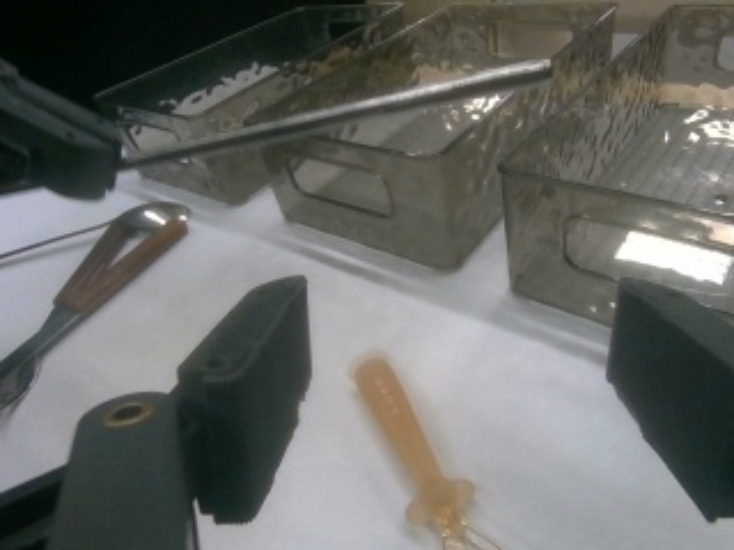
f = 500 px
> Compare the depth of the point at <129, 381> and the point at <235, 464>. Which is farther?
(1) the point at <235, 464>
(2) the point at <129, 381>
2
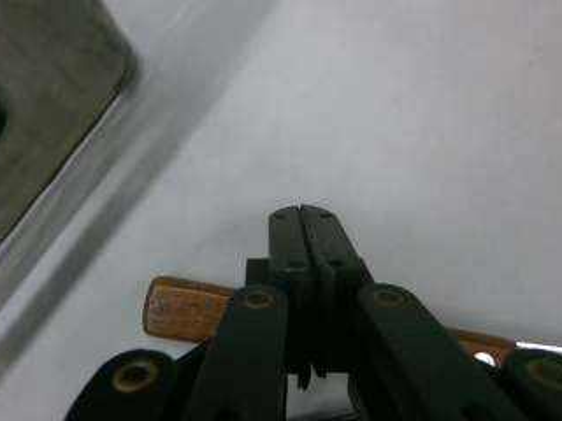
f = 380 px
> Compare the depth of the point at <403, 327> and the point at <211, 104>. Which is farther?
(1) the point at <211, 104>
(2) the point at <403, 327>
1
